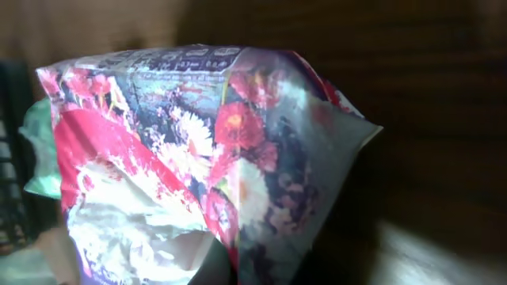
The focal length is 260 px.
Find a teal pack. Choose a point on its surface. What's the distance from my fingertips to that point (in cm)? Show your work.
Where the fingertips would meet: pixel (250, 235), depth ≈ 9.5 cm
Teal pack: pixel (43, 185), depth ≈ 26.6 cm
Forward = object depth − fingertip depth = 26.6 − 9.5 = 17.1 cm
Right of the fingertips ≈ -21.7 cm
Down from the fingertips ≈ 1.1 cm
Total distance = √(forward² + right² + down²) = √(17.1² + (-21.7)² + 1.1²) = 27.6 cm
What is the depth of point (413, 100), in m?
0.076
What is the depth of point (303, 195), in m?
0.065
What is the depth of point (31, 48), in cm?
37.5
